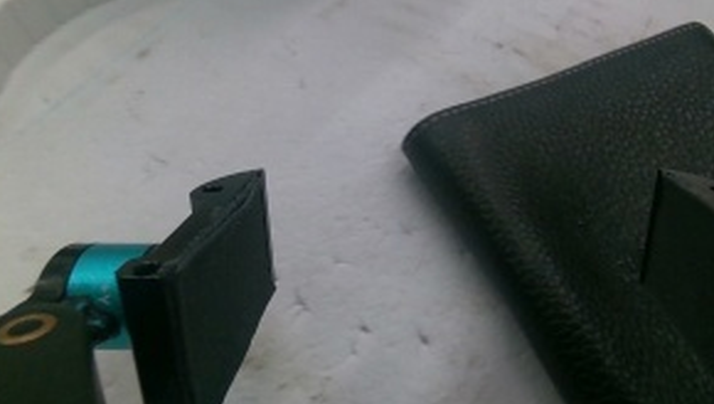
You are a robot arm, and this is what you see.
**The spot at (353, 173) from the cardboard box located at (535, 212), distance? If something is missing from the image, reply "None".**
None

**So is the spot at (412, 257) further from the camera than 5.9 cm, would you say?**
yes

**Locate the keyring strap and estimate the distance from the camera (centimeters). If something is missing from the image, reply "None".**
None

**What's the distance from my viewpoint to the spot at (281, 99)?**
~16.1 cm

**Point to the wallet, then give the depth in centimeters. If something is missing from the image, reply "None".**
(614, 208), 12.7 cm

